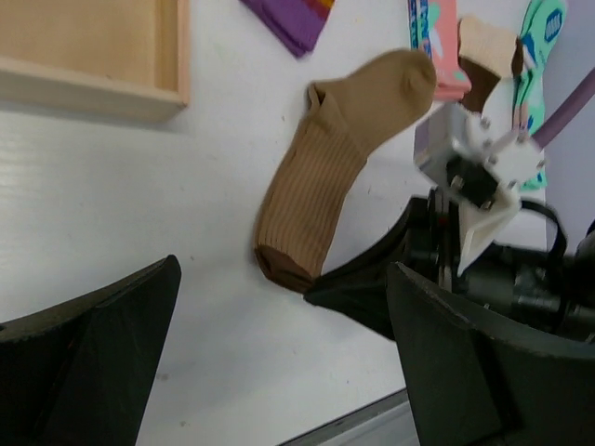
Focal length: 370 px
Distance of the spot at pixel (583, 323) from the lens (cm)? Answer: Somewhere near 19.4 centimetres.
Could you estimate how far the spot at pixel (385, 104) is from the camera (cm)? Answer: Depth: 38.3 centimetres.
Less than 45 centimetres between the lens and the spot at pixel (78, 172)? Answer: Yep.
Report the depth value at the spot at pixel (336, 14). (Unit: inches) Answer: About 14.0 inches.
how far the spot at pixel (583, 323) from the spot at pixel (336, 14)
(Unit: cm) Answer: Looks like 32.8 centimetres.
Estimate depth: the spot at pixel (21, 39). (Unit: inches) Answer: It's 8.0 inches away.
